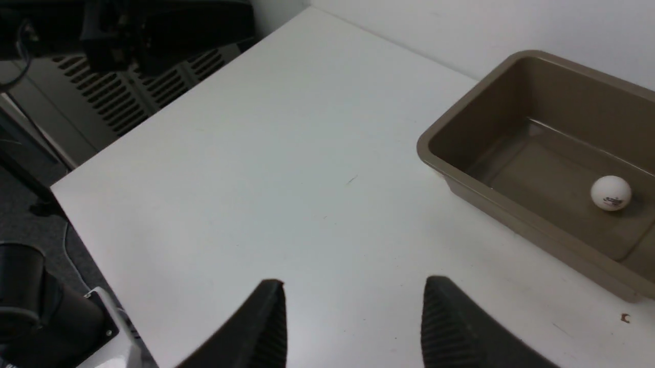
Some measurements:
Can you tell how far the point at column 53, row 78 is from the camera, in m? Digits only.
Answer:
0.896
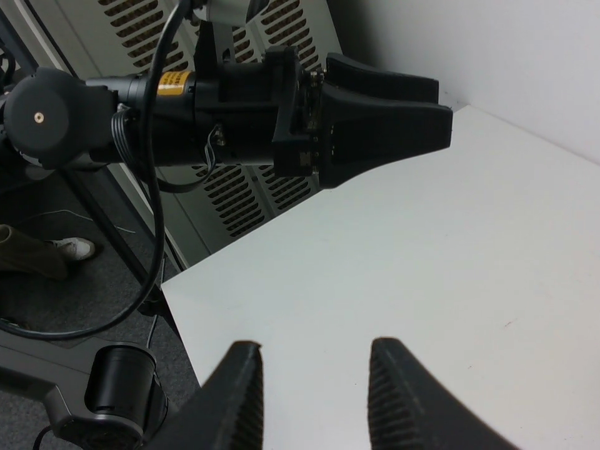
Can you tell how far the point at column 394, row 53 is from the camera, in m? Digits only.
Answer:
1.137
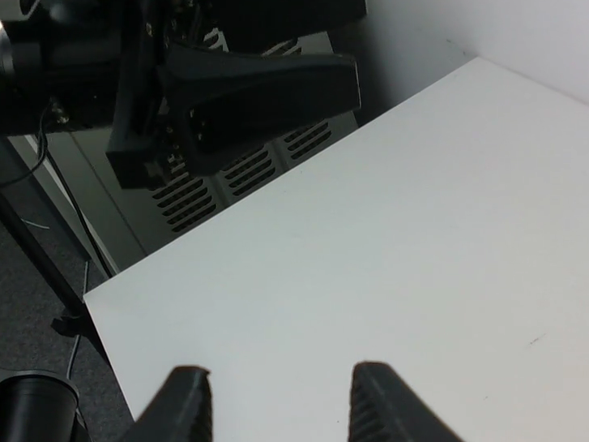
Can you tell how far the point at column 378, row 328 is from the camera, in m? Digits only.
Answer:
0.713
